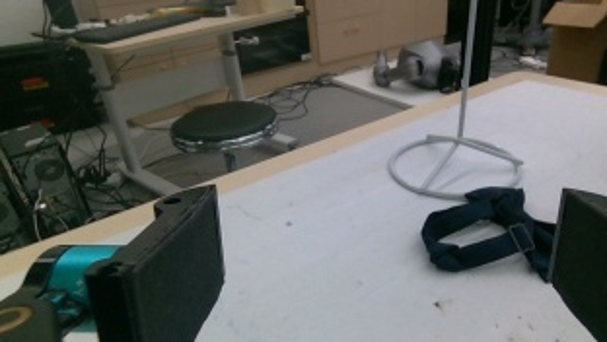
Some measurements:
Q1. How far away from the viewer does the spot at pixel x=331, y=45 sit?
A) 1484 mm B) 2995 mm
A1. B

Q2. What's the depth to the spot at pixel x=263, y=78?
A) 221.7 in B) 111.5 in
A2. B

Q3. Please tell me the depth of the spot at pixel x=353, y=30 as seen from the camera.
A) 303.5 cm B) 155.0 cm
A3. A

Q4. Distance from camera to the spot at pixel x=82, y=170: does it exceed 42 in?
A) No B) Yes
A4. B

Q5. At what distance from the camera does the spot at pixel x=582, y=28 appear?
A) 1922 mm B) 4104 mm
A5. A

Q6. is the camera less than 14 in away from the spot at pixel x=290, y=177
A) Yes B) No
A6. B

